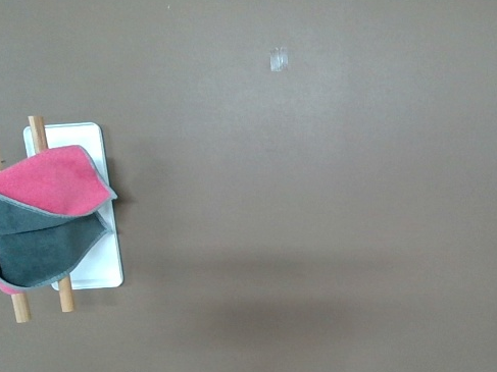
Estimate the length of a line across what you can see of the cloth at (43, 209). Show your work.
Physical span ≈ 14.3 cm
Edges: (26, 159), (65, 275)
Apparent span = √((65 - 26)² + (275 - 159)²) = 122 px
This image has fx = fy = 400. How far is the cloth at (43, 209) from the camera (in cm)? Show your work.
Distance from the camera = focal length · physical span / apparent span = 400 · 14.3 / 122 = 46.9 cm
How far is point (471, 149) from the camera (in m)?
0.56
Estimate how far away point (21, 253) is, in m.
0.45
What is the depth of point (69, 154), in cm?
47.1
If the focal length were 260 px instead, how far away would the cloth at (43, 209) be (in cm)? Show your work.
Distance from the camera = focal length · physical span / apparent span = 260 · 14.3 / 122 = 30.5 cm
